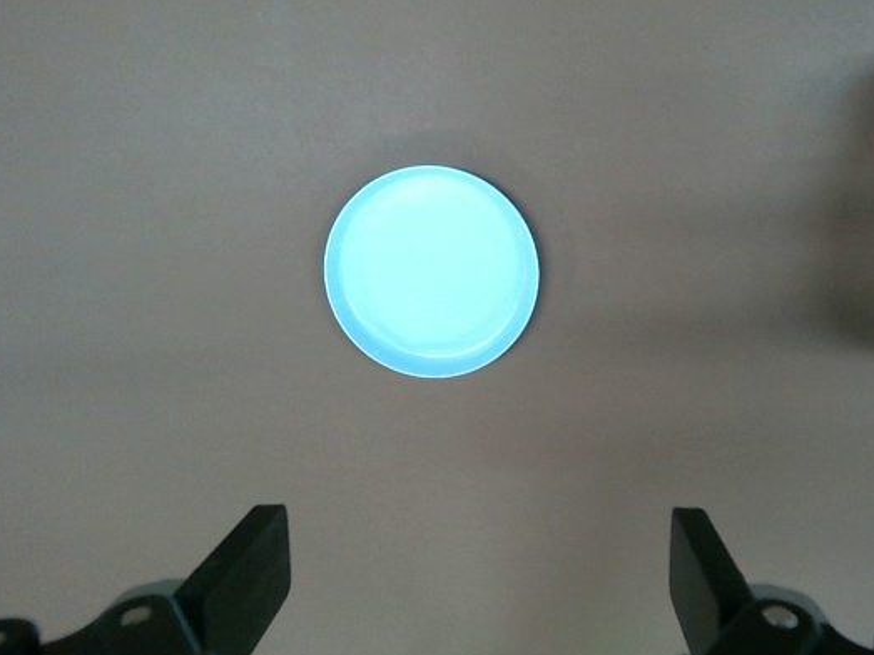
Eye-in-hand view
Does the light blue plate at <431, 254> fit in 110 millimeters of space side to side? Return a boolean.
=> false
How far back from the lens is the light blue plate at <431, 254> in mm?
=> 569 millimeters
